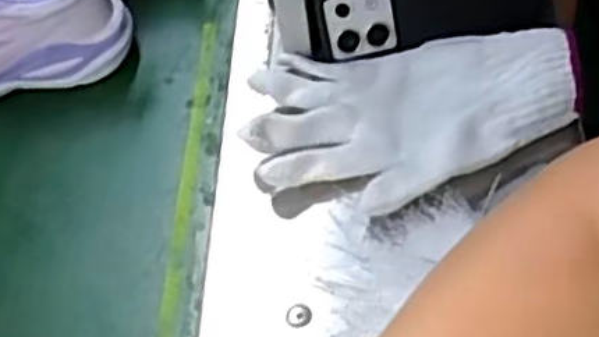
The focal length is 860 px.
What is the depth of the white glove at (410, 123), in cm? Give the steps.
Opposite edges: (241, 136), (576, 101)
Actual size ≈ 21.4 cm
Size in the image = √((576 - 241)² + (136 - 101)²) = 337 px
Depth = focal length · actual size / size in the image = 860 · 21.4 / 337 = 54.6 cm
